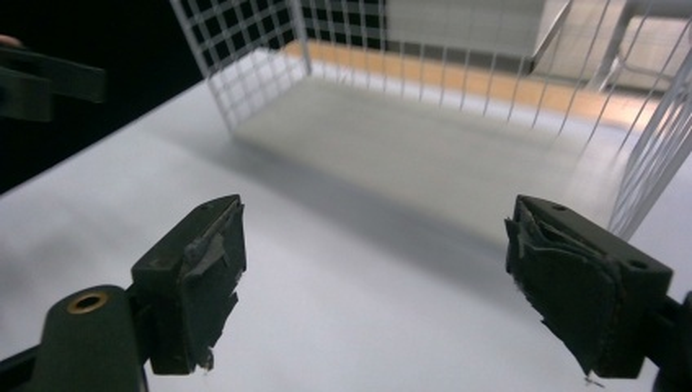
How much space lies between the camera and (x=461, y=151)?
0.335 m

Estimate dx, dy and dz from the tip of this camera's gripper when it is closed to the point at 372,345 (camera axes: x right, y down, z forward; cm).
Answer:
(1.0, 9.4, 12.5)

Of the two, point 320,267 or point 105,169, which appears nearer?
point 320,267

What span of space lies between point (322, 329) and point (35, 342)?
225 mm

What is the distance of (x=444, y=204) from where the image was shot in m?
0.302

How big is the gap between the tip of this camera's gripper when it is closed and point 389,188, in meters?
0.215

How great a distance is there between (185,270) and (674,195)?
1.186ft

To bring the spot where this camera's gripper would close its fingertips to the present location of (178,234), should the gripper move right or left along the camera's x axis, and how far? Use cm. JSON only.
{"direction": "left", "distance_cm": 4.4}

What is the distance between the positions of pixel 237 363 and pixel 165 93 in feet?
2.019

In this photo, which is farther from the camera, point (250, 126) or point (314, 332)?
point (250, 126)

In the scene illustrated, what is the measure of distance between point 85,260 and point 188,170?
0.425 feet

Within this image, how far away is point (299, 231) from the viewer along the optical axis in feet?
1.026

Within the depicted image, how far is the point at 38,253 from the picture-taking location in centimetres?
33.6

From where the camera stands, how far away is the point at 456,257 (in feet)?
0.894

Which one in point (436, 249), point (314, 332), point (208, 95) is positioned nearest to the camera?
point (314, 332)

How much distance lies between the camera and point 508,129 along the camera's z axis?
345mm

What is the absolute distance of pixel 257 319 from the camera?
10.31 inches

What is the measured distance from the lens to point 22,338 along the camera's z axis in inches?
10.86

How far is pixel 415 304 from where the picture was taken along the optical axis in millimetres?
252

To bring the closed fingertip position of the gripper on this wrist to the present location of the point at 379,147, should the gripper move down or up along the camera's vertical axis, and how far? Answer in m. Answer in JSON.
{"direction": "up", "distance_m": 0.055}

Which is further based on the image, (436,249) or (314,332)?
(436,249)

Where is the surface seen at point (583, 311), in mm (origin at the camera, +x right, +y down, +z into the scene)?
(48, 23, 70)

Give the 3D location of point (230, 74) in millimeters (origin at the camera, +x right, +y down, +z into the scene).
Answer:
(-176, -187, 544)

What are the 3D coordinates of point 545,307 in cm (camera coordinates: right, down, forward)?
(4.6, 2.6, 8.1)

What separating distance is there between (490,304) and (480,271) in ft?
0.085

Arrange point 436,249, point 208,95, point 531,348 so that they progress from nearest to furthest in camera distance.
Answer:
point 531,348 < point 436,249 < point 208,95

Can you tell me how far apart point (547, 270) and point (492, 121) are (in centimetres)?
31.0
